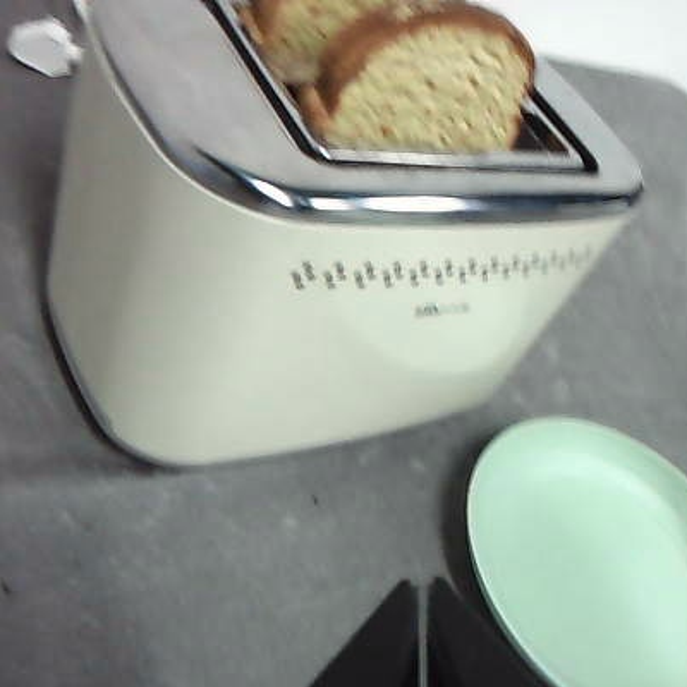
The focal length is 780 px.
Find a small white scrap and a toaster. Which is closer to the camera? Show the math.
Small white scrap: pixel (42, 42), depth ≈ 53.3 cm
Toaster: pixel (292, 311), depth ≈ 30.5 cm
Comparison: 30.5 < 53.3
Closer to the camera: toaster
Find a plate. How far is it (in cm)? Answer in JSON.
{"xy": [615, 576], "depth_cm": 46.9}
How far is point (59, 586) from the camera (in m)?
0.332
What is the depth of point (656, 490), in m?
0.522
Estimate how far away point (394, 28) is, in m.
0.291
